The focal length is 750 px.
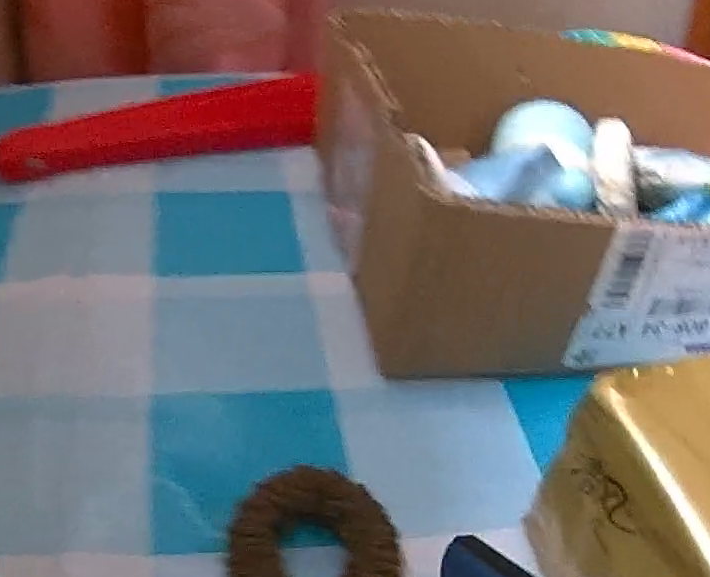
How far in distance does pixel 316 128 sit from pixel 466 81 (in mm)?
68

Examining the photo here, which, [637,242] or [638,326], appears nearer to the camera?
[637,242]

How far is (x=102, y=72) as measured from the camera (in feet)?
1.665

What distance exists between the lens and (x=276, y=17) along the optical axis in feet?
1.498

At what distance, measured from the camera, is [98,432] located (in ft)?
0.655

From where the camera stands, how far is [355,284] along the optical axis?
0.257 m

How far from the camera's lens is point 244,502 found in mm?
183

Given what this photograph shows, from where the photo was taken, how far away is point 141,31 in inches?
19.50

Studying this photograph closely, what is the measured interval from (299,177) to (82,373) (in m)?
0.142

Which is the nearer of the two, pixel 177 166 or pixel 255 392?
pixel 255 392

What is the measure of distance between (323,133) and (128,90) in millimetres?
131

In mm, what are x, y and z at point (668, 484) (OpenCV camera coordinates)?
(65, 37, 138)

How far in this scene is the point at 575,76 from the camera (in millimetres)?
313

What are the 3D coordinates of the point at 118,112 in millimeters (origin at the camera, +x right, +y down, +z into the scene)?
(-107, -83, 326)

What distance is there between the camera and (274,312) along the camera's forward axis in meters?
0.250

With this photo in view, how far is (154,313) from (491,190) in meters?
0.116

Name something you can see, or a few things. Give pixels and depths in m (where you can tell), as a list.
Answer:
- hair tie [316, 561]
- checked tablecloth [71, 336]: 0.228 m

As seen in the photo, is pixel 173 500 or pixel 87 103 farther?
pixel 87 103
